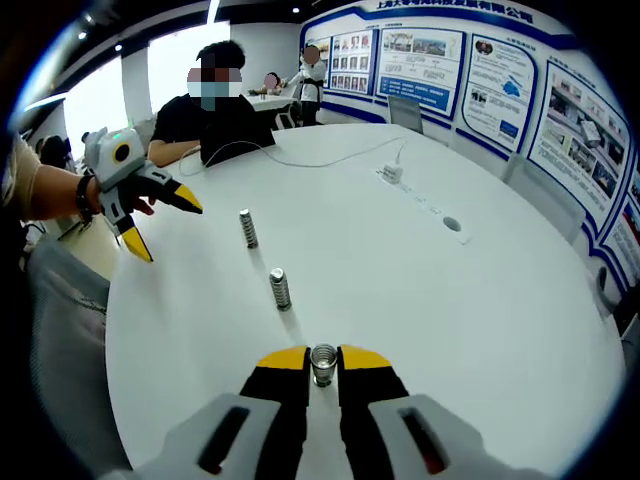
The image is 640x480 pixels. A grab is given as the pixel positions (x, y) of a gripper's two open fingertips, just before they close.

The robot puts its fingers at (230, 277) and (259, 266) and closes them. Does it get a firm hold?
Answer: No

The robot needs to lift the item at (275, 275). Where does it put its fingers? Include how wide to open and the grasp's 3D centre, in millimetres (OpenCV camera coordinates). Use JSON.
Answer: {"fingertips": [[265, 300], [296, 285]], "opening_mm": 34, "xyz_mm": [-41, 44, 198]}

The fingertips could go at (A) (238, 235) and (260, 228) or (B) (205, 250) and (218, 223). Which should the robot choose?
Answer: A

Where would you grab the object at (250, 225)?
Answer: [[241, 243], [255, 219]]

